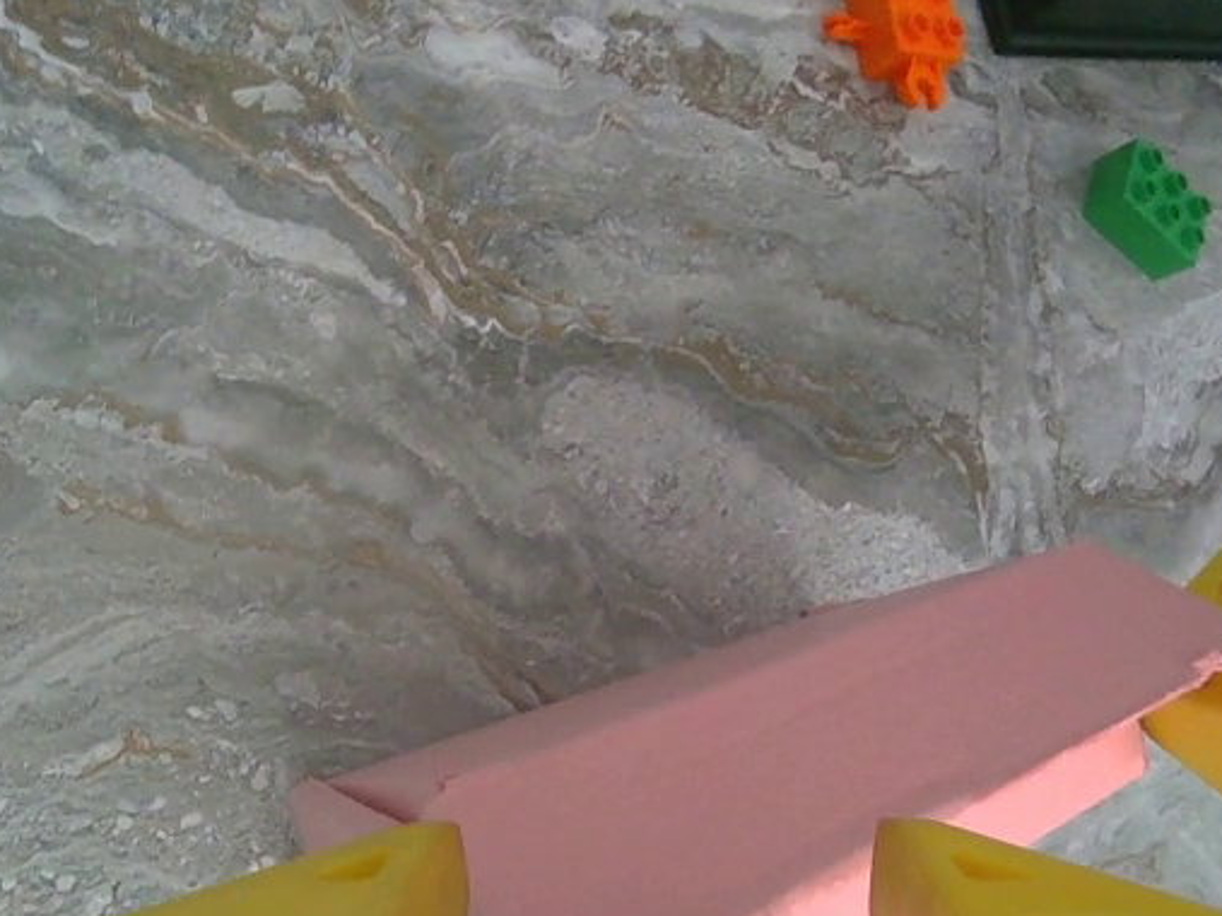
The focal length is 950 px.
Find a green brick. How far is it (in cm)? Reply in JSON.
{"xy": [1148, 201], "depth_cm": 37.0}
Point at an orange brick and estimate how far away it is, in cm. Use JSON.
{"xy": [895, 8], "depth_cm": 31.7}
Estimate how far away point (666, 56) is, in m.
0.291
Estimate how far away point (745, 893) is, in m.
0.121
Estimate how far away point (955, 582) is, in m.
0.188
